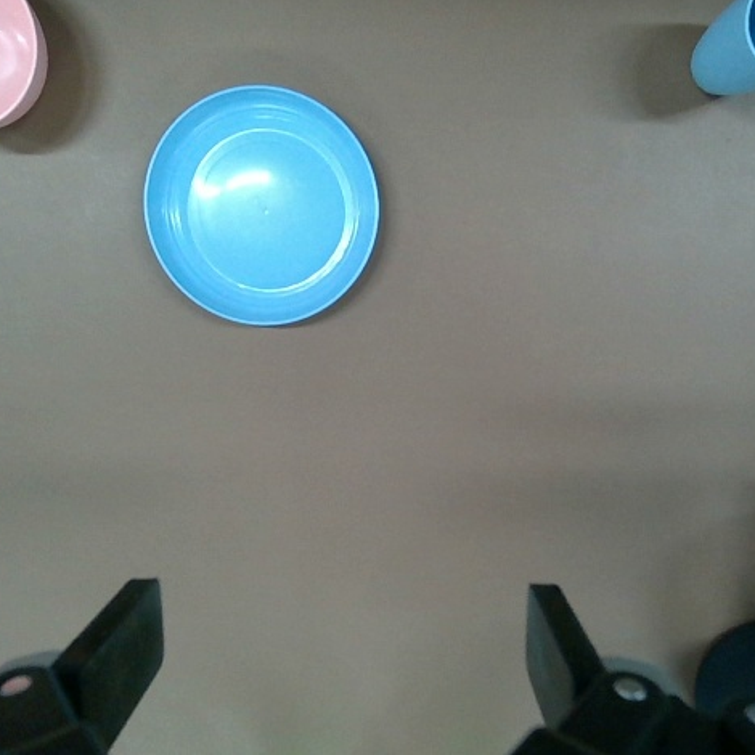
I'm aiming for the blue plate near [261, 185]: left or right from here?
I'd say left.
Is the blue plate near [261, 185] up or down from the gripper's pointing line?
The gripper should go up.
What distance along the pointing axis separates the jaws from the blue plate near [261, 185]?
40.0 cm from the fingertips.
